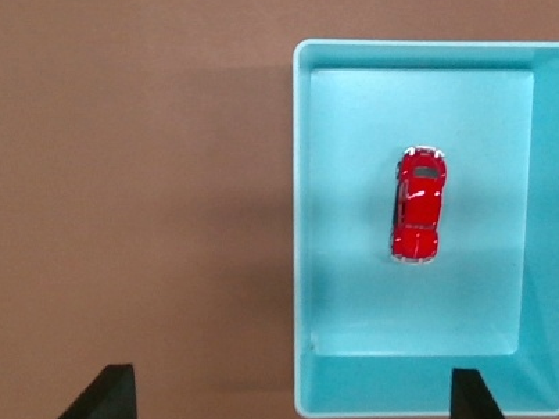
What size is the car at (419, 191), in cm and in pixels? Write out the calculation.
Physical span ~ 11.3 cm
Opposite edges: (413, 261), (424, 146)
Span in the image = sqrt((424 - 413)**2 + (261 - 146)**2) = 116 px
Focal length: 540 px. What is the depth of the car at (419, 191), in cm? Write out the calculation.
Distance = focal length * physical span / span in the image = 540 * 11.3 / 116 = 52.6 cm
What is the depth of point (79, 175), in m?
0.533
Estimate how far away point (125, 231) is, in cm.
54.1
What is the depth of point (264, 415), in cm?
57.1
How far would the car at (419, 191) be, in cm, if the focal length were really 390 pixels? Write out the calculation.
Distance = focal length * physical span / span in the image = 390 * 11.3 / 116 = 38.0 cm
